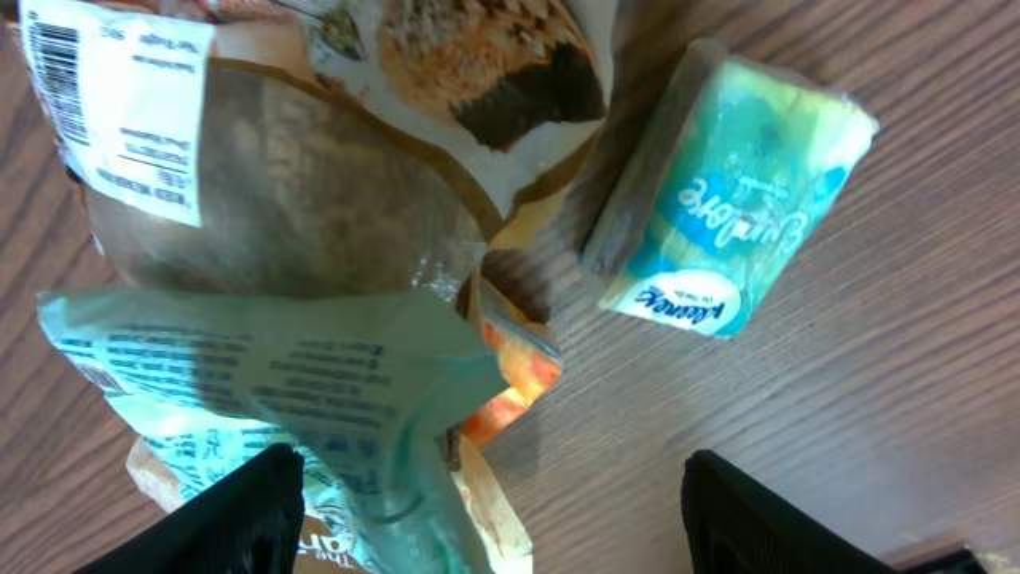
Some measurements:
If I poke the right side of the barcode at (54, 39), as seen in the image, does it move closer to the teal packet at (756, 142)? No
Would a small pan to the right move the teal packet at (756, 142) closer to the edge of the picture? No
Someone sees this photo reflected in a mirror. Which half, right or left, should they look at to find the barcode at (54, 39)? Right
